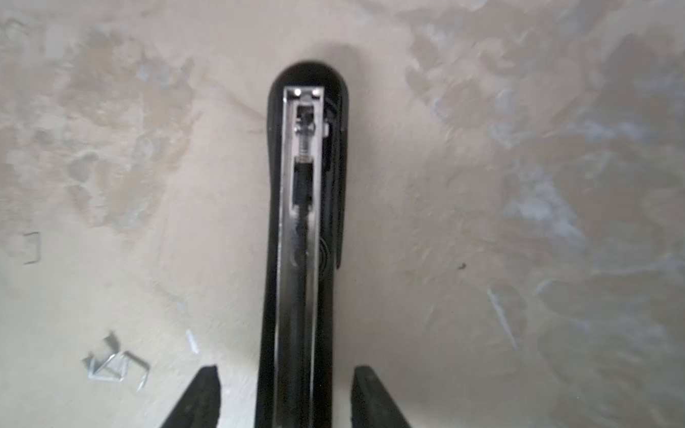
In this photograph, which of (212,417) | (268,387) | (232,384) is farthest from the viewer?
(232,384)

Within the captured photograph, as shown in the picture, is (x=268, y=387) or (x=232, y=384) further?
(x=232, y=384)

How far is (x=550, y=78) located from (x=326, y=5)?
0.09m

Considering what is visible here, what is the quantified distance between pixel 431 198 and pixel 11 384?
0.19 meters

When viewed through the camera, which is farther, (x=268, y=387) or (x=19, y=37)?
(x=19, y=37)

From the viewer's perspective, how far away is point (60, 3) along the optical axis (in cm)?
14.7

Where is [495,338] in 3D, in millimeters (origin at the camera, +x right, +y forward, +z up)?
(51, 131, -40)

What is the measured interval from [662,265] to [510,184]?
0.05 metres

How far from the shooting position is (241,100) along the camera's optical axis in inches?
5.54

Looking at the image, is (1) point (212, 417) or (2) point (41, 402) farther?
(2) point (41, 402)

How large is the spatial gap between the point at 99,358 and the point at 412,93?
6.43 inches

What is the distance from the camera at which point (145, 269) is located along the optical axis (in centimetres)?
13.5

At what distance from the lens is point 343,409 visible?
130mm

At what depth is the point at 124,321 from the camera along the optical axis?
133 millimetres

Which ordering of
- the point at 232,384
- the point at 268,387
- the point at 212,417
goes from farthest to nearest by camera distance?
the point at 232,384, the point at 268,387, the point at 212,417

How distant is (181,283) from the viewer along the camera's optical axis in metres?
0.13

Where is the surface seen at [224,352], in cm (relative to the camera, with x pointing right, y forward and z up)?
(-4.7, 13.2, -5.1)

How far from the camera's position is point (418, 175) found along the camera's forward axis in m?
0.14

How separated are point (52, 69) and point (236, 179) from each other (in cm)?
11.1

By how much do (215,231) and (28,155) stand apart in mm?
102

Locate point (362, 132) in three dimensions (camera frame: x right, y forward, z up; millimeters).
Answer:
(7, 138, 30)

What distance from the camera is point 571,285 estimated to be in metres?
0.13

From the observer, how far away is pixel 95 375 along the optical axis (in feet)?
0.43
